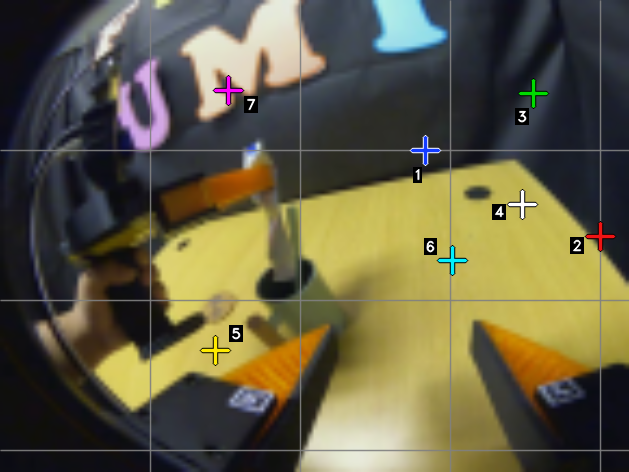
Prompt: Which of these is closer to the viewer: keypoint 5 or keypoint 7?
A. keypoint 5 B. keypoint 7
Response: A

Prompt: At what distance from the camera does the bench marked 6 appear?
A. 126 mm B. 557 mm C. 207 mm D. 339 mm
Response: D

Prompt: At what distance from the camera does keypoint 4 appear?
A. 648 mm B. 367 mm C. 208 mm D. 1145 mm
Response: B

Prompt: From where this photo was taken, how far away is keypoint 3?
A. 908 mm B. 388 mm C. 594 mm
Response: B

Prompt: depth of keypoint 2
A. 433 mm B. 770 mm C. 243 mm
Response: A

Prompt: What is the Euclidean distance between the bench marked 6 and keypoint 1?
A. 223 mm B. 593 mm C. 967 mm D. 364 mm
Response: D

